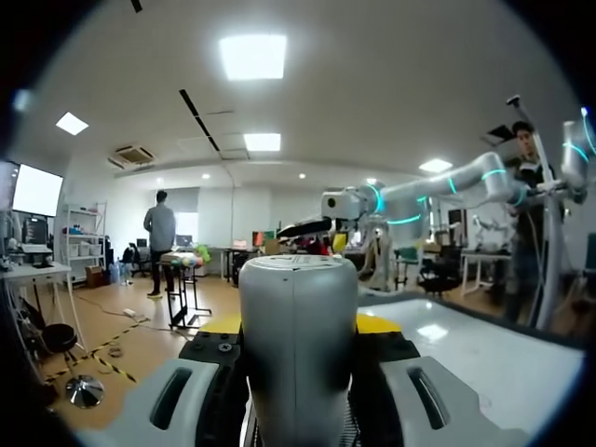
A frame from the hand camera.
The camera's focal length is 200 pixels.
Operator: How far from the camera would you say the spot at pixel (440,353) is in inches? Leave out the unit.
Robot: 10.1
Operator: How far from the camera would you say the spot at pixel (269,224) is in inches? Leave out the unit.
Robot: 185.5
Operator: How far from the camera would you say the spot at pixel (240,142) is in inches? Leave out the unit.
Robot: 119.1
Operator: How far from the camera would you say the spot at pixel (339,331) is in inches? Leave out the unit.
Robot: 2.8
Operator: How far from the camera would you say the spot at pixel (182,188) is in inches? Leave out the unit.
Robot: 169.0
Operator: How far from the camera would you say the spot at pixel (277,375) is in inches? Leave out the unit.
Robot: 2.7
Operator: What is the depth value of the spot at pixel (226,336) in inches? Leave out the unit.
Robot: 2.9
